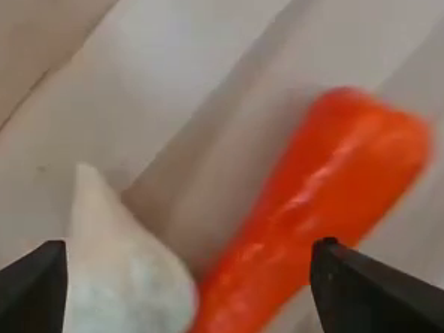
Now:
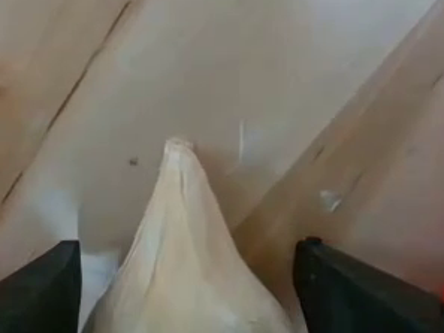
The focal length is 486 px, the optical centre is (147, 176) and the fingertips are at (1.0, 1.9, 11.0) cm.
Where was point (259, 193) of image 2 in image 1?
[126, 185]
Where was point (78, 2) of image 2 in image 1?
[15, 68]
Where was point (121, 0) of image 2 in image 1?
[42, 70]
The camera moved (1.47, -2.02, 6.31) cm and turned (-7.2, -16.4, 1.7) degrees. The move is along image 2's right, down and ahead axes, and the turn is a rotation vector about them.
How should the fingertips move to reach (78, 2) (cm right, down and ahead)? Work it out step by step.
In image 1: (15, 68)
Lens distortion: small
Corrected for the turn = (15, 68) rotated by (7.2, 16.4, -1.7) degrees = (151, 9)
Shift in x = 151 − 78 = 73 px
Pixels from centre = 151 − 147 = 4 px
Depth = (focal length × move right − pixels from centre × move ahead) / shift = (486 × 1.47 − 4 × 6.31) / 73 = (714.42 − 25.24) / 73 = 689.18 / 73 = 9.4 cm
Right of the camera = (x − centre x) × depth / focal length = (78 − 147) × 9.4 / 486 = -1.3 cm
Down from the camera = (y − centre y) × depth / focal length = (2 − 176) × 9.4 / 486 = -3.4 cm
Offset = (right, down, depth) − fingertips = (-1.3, -3.4, 9.4) − (1.0, 1.9, 11.0) = (-2.3, -5.3, -1.6) cm
Would closing now pinch that exact spot? no
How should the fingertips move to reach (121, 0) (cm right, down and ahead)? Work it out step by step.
In image 1: (42, 70)
Lens distortion: small
Corrected for the turn = (42, 70) rotated by (7.2, 16.4, -1.7) degrees = (178, 8)
Shift in x = 178 − 121 = 57 px
Pixels from centre = 178 − 147 = 31 px
Depth = (focal length × move right − pixels from centre × move ahead) / shift = (486 × 1.47 − 31 × 6.31) / 57 = (714.42 − 195.61) / 57 = 518.81 / 57 = 9.1 cm
Right of the camera = (x − centre x) × depth / focal length = (121 − 147) × 9.1 / 486 = -0.5 cm
Down from the camera = (y − centre y) × depth / focal length = (0 − 176) × 9.1 / 486 = -3.3 cm
Offset = (right, down, depth) − fingertips = (-0.5, -3.3, 9.1) − (1.0, 1.9, 11.0) = (-1.5, -5.2, -1.9) cm
Would closing now pinch that exact spot? no
